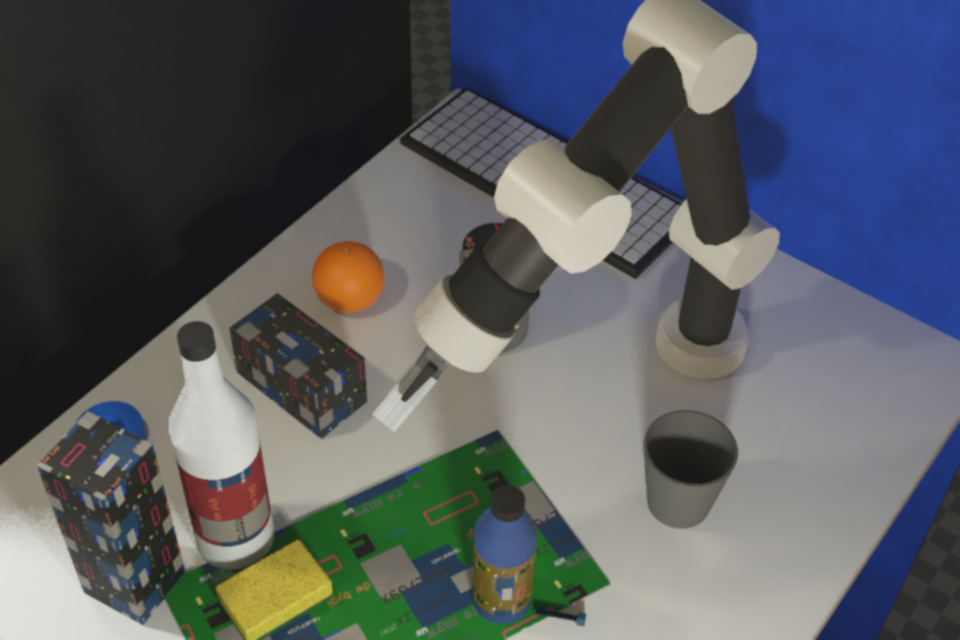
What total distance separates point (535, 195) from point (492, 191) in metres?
0.597

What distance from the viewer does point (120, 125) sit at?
1.477 m

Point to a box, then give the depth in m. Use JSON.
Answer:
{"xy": [113, 516], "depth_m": 1.183}

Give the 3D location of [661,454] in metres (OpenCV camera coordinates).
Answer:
(0.181, 0.134, 1.405)

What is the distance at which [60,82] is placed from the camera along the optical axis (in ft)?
4.512

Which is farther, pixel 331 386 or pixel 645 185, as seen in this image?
pixel 645 185

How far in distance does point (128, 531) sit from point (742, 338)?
2.224 feet

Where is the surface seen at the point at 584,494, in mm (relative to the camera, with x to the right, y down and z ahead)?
(105, 176, 1421)

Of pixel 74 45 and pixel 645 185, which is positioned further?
pixel 645 185

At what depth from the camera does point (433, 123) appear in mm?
1765

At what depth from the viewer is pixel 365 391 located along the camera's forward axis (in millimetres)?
1477

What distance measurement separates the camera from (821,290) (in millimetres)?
1614

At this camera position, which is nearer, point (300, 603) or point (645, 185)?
point (300, 603)

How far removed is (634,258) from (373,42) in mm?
459

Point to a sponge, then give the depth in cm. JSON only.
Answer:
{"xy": [274, 591], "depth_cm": 130.5}

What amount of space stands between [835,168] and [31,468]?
35.49 inches

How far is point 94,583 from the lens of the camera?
1301mm

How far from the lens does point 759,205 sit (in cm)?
163.1

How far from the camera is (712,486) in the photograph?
1.325m
